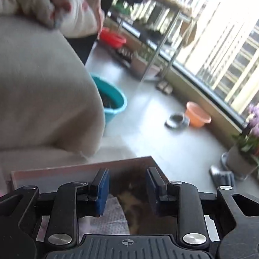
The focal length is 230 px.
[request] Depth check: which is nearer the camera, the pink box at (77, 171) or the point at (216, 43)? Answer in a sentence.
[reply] In the depth comparison of the pink box at (77, 171) and the point at (216, 43), the closer one is the pink box at (77, 171).
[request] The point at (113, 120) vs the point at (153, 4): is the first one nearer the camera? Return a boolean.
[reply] True
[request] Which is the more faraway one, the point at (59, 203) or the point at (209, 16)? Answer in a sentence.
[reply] Given the point at (59, 203) and the point at (209, 16), the farther one from the lens is the point at (209, 16).
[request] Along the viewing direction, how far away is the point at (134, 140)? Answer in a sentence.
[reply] Along the camera's viewing axis, the point at (134, 140) is 139 centimetres out.
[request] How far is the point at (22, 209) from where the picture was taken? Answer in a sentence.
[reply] The picture puts the point at (22, 209) at a depth of 7 centimetres.
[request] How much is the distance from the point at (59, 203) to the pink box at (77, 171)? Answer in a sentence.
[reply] A straight line from the point at (59, 203) to the pink box at (77, 171) would be 16 centimetres long.
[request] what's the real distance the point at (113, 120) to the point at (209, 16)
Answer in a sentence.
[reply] The estimated distance from the point at (209, 16) to the point at (113, 120) is 153 centimetres.
